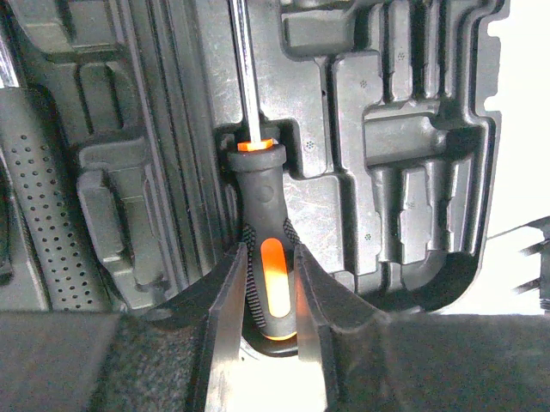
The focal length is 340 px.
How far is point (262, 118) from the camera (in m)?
0.136
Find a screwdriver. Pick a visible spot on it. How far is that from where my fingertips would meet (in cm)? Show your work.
Where the fingertips would meet: at (268, 252), depth ≈ 14.9 cm
Screwdriver: at (270, 236), depth ≈ 13.9 cm
Ahead = object depth - fingertip depth = 13.9 - 14.9 = -1.0 cm
Right of the fingertips ≈ 0.1 cm
Down from the fingertips ≈ -0.8 cm
Distance = √(ahead² + right² + down²) = √((-1.0)² + 0.1² + (-0.8)²) = 1.3 cm
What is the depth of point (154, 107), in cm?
12.1
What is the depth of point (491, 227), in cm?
22.0
